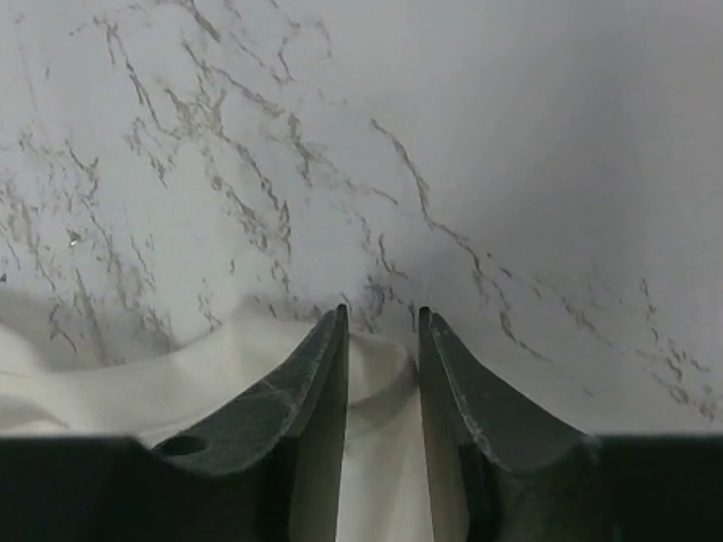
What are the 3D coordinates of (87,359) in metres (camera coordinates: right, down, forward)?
(-0.088, 0.028, 0.204)

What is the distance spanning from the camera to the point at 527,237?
0.461 feet

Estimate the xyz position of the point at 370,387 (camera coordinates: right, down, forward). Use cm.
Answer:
(0.3, 3.0, 16.1)

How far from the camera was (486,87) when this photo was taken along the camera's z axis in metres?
0.14

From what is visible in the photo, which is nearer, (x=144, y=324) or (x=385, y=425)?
(x=385, y=425)

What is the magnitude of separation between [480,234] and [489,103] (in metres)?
0.03

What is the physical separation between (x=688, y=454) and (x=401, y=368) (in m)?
0.12

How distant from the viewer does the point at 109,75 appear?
0.18m

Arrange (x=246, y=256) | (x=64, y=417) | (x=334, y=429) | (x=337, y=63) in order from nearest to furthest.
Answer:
(x=334, y=429), (x=337, y=63), (x=246, y=256), (x=64, y=417)

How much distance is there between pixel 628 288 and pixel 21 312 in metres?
0.19

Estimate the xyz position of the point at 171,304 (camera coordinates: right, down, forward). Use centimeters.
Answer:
(-5.6, 1.0, 18.6)

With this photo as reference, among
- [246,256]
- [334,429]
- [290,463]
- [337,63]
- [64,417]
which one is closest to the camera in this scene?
[290,463]

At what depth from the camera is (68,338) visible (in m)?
0.21

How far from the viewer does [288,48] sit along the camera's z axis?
0.16 m

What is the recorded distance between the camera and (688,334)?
130 mm

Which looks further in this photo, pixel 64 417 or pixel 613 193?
pixel 64 417

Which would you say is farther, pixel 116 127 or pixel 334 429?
pixel 116 127

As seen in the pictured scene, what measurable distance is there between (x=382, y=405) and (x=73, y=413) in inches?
4.24

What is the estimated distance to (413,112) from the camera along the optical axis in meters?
0.15

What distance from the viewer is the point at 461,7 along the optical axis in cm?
13.7

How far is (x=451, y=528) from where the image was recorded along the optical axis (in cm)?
9.3

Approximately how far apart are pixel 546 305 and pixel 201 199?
0.10 meters

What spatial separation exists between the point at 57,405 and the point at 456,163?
15.2cm
